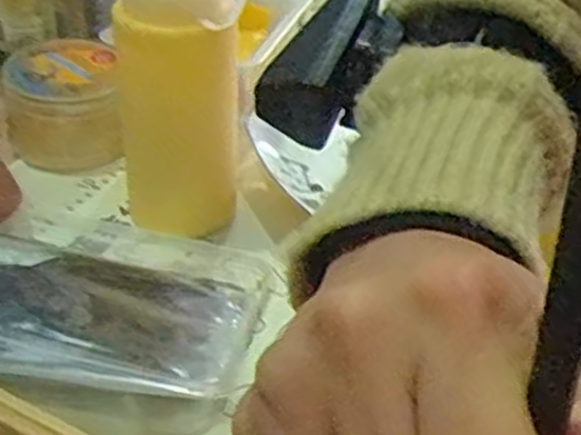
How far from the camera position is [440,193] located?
20.7 centimetres

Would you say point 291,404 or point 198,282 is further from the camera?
point 198,282

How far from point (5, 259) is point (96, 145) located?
0.168 metres

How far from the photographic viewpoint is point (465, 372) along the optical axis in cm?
13.1

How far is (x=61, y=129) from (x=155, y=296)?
0.593 ft

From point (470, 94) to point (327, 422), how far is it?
0.458ft

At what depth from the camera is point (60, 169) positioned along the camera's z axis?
535 mm

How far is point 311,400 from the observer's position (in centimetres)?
15.0

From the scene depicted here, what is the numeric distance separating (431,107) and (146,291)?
20.0 cm

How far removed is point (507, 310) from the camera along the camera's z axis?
0.448 ft

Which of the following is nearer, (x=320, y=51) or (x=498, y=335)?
(x=498, y=335)

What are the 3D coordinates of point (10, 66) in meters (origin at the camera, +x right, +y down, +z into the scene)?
(-0.186, -0.100, 0.526)

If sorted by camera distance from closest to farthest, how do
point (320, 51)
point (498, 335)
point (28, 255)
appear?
point (498, 335) < point (320, 51) < point (28, 255)

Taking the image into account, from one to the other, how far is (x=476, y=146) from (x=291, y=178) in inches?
11.36

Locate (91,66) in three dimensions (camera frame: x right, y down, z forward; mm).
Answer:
(-136, -103, 541)

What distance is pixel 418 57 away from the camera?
0.276m

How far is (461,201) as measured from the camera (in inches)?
8.09

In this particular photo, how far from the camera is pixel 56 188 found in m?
0.520

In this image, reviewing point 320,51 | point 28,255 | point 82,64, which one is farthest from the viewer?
point 82,64

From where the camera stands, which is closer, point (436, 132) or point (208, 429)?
point (436, 132)

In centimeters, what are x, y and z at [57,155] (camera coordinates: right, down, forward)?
(-15.6, -4.2, 53.2)

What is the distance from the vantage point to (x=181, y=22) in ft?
1.329

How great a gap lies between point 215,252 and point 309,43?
0.190m
